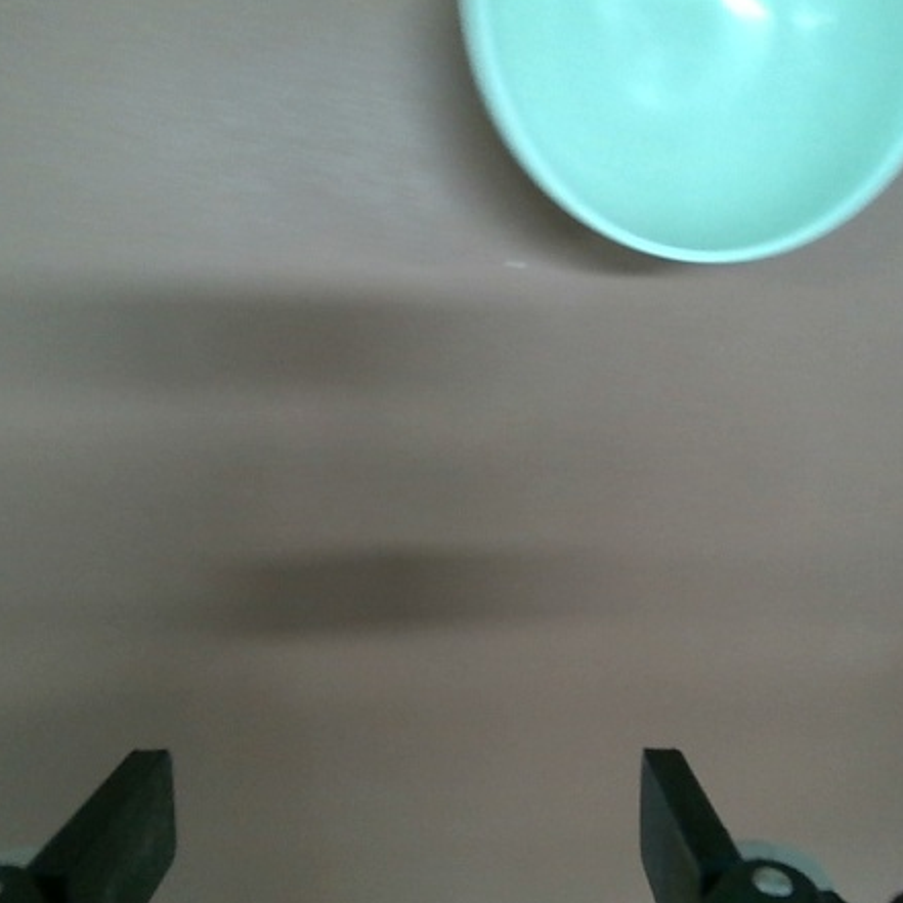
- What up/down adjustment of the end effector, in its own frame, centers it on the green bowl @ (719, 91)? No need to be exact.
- up: 17 centimetres
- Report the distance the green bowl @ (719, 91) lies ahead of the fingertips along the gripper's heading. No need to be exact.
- approx. 9 centimetres
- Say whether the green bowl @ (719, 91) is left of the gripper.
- no
